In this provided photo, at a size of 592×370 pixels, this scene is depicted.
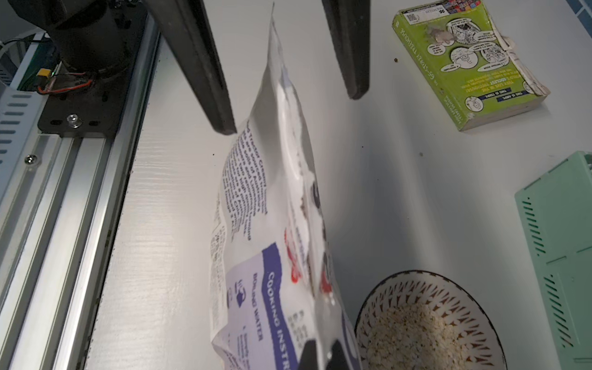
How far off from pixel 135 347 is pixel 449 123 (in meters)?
0.409

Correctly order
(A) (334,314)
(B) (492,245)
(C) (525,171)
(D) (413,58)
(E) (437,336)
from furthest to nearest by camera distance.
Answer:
(D) (413,58)
(C) (525,171)
(B) (492,245)
(E) (437,336)
(A) (334,314)

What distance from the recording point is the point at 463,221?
33.6 cm

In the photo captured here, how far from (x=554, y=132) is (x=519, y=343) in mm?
283

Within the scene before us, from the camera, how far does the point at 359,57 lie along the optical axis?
10.8 centimetres

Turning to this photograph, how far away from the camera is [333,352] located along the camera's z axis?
0.251 feet

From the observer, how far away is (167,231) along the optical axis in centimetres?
30.5

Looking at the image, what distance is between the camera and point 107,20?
329mm

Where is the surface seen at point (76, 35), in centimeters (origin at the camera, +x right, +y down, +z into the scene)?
(-21.7, -13.9, 31.8)

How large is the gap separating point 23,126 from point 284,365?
38.3 cm

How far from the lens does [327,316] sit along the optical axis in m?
0.084

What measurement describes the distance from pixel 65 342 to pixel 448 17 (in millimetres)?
566

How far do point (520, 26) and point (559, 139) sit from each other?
9.19 inches

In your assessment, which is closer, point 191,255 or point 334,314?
point 334,314

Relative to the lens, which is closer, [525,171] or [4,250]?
[4,250]

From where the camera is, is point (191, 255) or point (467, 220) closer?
point (191, 255)

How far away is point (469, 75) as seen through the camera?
0.398 metres

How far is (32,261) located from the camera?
0.931ft

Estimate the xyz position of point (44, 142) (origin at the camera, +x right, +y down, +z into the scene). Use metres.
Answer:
(-0.254, -0.041, 0.331)

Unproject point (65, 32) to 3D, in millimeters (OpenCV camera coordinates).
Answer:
(-225, -139, 315)

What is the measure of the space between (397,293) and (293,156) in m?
0.215

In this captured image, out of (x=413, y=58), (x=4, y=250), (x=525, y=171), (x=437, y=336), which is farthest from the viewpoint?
(x=413, y=58)

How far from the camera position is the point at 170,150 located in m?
0.342
